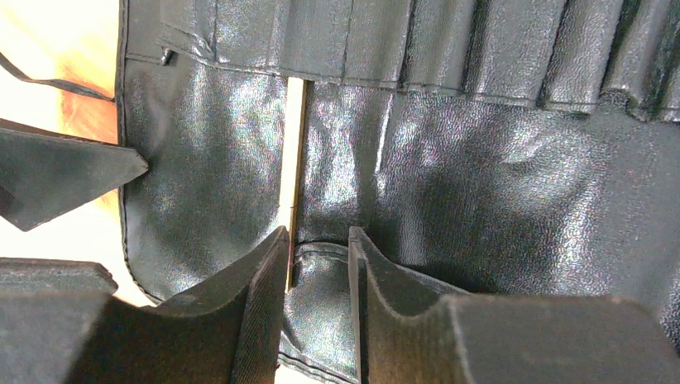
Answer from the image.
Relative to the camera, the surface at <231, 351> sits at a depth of 6.2 cm.
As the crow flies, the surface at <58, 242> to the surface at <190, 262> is 12.1 cm.
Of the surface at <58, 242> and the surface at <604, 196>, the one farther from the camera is the surface at <58, 242>.
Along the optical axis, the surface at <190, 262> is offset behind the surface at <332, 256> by 3.6 cm.
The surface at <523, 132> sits 11.8 cm from the camera.
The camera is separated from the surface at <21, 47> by 21.7 cm.
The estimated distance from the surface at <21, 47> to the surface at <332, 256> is 23.8 cm.
